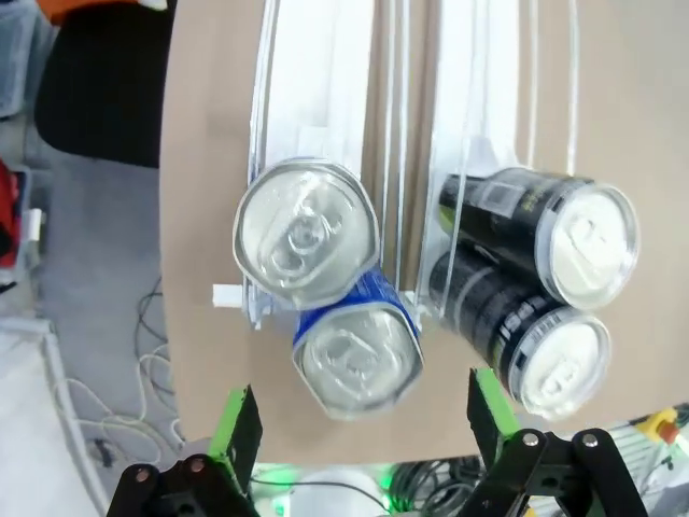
Q1. What is the distance between the camera and the dispenser located at [323, 86]?
A1. The distance between the camera and the dispenser located at [323, 86] comes out to 24.2 centimeters.

Q2. How far from the camera would you say the point at [626, 363] is?
A2. The distance from the camera to the point at [626, 363] is 35.9 centimeters.

Q3. Which is farther out, the point at [281, 64] or the point at [495, 164]?
A3. Comparing the point at [281, 64] with the point at [495, 164], the object at greater depth is the point at [495, 164].

Q4. depth from camera for the point at [343, 471]
A4. From the viewpoint of this photo, the point at [343, 471] is 49.0 centimeters away.

Q5. camera to the point at [230, 232] distance pls
A5. The depth of the point at [230, 232] is 26.6 centimeters.

Q6. What distance is the point at [349, 16] from the camera at?
A6. The camera depth at the point at [349, 16] is 22.9 centimeters.

